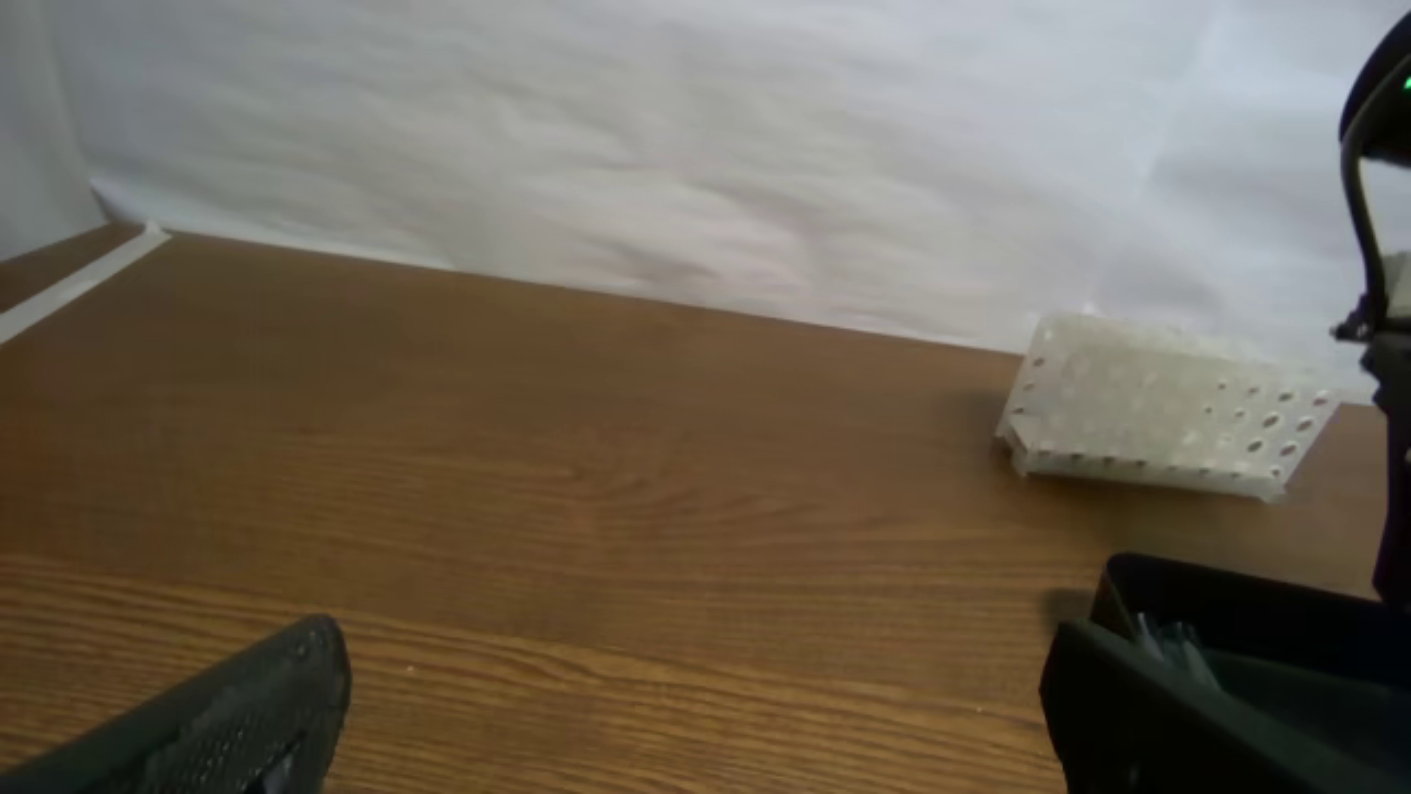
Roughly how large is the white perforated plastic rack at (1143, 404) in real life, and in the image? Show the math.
True span: about 18.8 cm
Opposite edges: (1012, 390), (1324, 423)
Apparent span = sqrt((1324 - 1012)^2 + (423 - 390)^2) = 314 px
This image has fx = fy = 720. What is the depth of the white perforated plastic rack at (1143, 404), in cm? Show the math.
Distance = focal length * true span / apparent span = 720 * 18.8 / 314 = 43.1 cm
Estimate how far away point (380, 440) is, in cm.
41.0
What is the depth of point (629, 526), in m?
0.374
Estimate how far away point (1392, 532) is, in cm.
28.9
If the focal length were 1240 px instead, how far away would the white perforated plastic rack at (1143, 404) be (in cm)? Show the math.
Distance = focal length * true span / apparent span = 1240 * 18.8 / 314 = 74.2 cm
